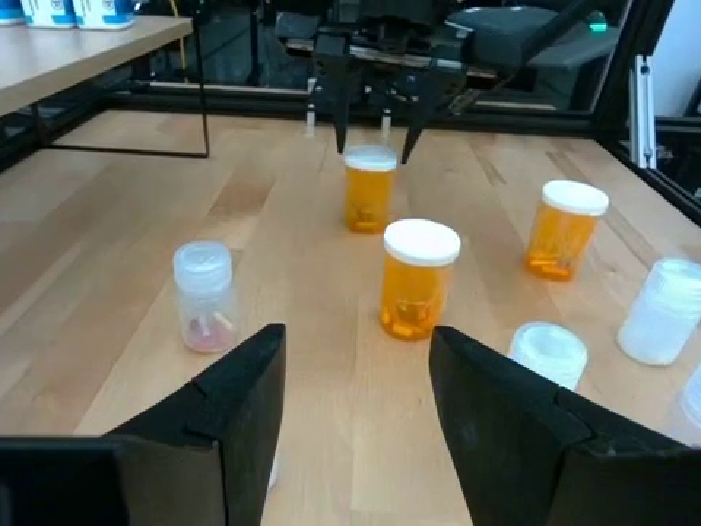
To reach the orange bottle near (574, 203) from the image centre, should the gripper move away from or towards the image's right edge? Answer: towards
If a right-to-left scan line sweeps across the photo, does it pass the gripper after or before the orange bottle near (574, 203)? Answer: after
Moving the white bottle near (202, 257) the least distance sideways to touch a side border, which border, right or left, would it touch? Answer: left
